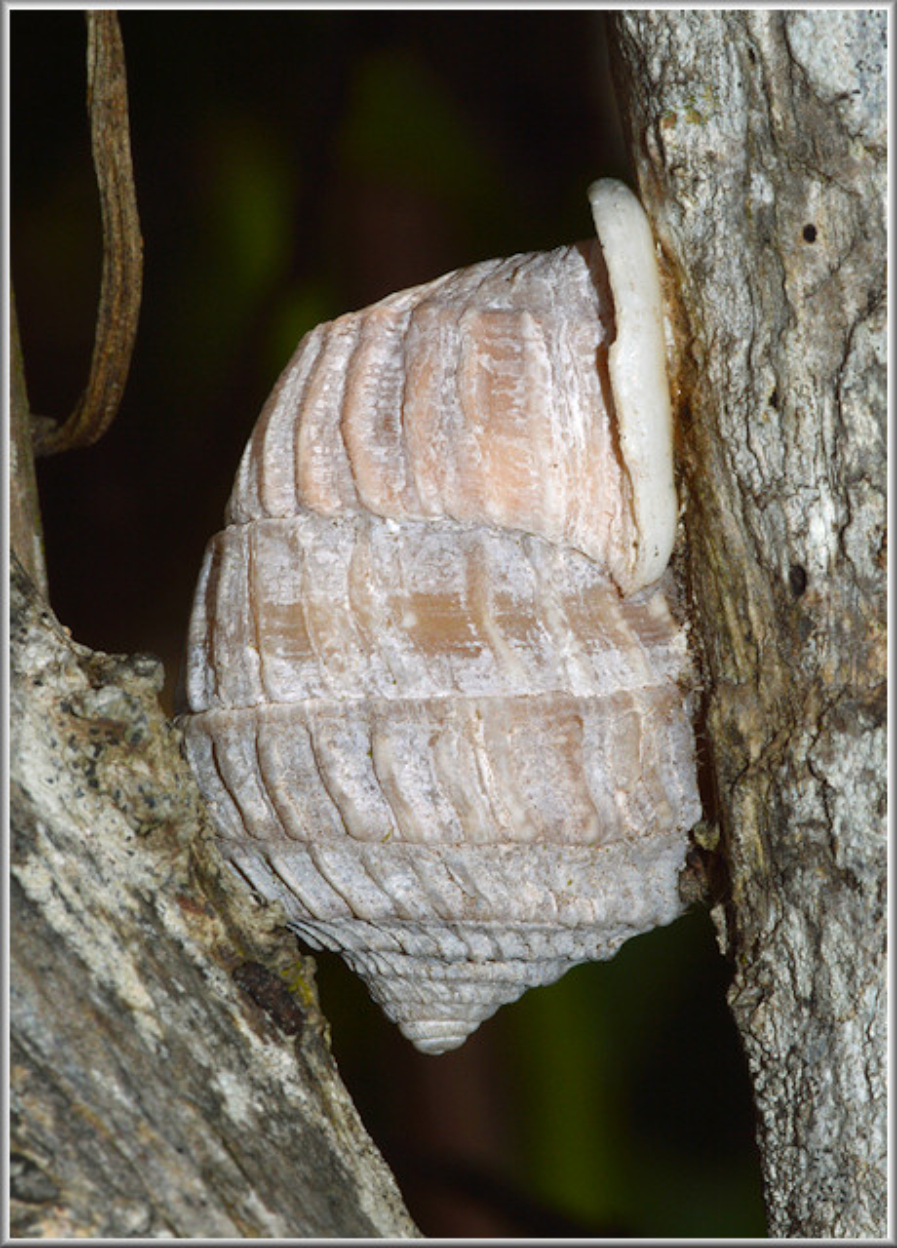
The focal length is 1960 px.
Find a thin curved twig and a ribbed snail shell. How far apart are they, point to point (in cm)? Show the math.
Thin curved twig: pixel (114, 244), depth ≈ 6.9 cm
Ribbed snail shell: pixel (455, 634), depth ≈ 5.9 cm
Difference across the image ≈ 1.8 cm
Depth difference = 6.9 − 5.9 = 1.0 cm
Straight-line distance = √(difference across the image² + depth difference²) = √(1.8² + 1.0²) = 2.1 cm
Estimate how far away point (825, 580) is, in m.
0.06
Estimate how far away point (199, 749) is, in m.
0.06
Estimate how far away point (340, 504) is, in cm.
6.1
